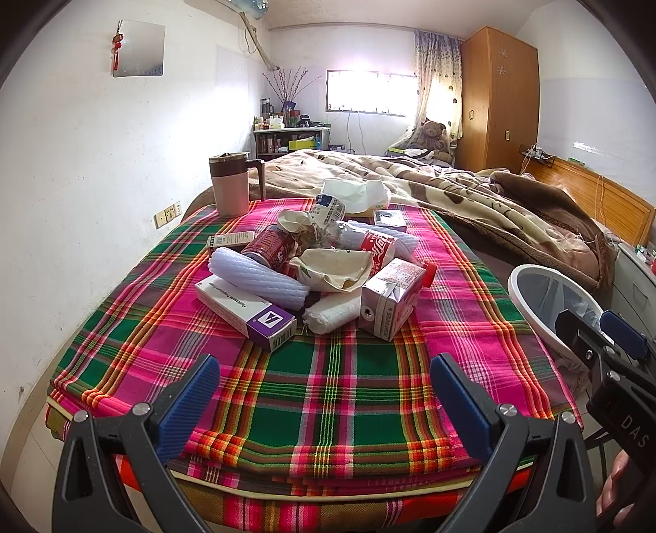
Q: Which sits closer to the camera, the pink milk carton near (391,299) or the red-labelled bottle near (379,250), in this frame?
A: The pink milk carton, it seems.
Q: Is the tissue pack near (354,194) in front of the white foam sleeve near (258,276), as seen from the camera? True or false?
A: False
Q: Tell me the distance from the viewpoint to the red can near (268,248).
A: Maybe 29.0 cm.
Q: Can you tell me whether the purple-and-white box near (246,307) or the brown lid near (228,158) is closer to the camera?
A: The closer one is the purple-and-white box.
